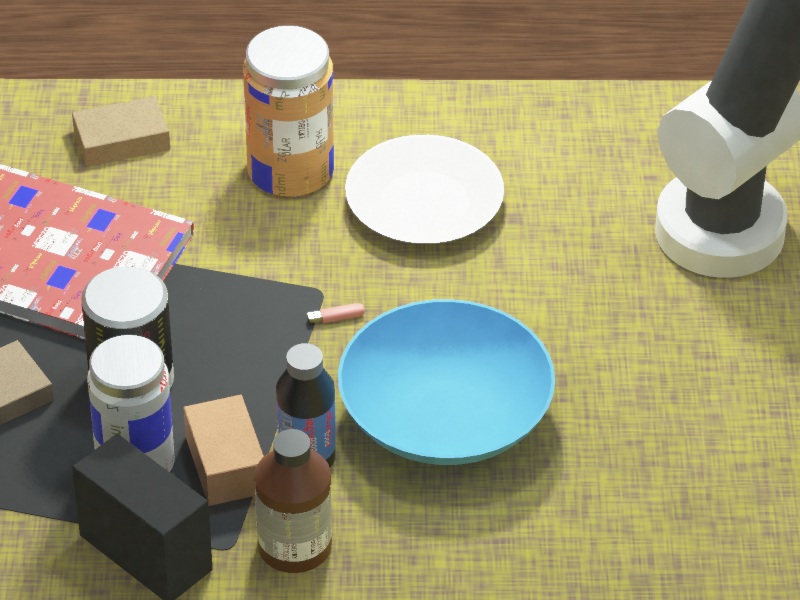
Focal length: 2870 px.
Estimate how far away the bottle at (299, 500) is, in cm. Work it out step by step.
True span ≈ 6.0 cm
Endpoints: (256, 501), (330, 500)
Apparent span = sqrt((330 - 256)^2 + (501 - 500)^2) = 74 px
Distance from the camera = focal length * true span / apparent span = 2870 * 6.0 / 74 = 232.7 cm
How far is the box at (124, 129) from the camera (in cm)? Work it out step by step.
True span ≈ 8.5 cm
Endpoints: (77, 139), (165, 122)
Apparent span = sqrt((165 - 77)^2 + (139 - 122)^2) = 90 px
Distance from the camera = focal length * true span / apparent span = 2870 * 8.5 / 90 = 271.1 cm
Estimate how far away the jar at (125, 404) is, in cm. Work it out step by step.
True span ≈ 6.5 cm
Endpoints: (90, 407), (169, 401)
Apparent span = sqrt((169 - 90)^2 + (407 - 401)^2) = 79 px
Distance from the camera = focal length * true span / apparent span = 2870 * 6.5 / 79 = 236.1 cm
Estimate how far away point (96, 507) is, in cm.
234.9
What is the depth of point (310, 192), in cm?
269.1
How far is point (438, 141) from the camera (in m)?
2.722
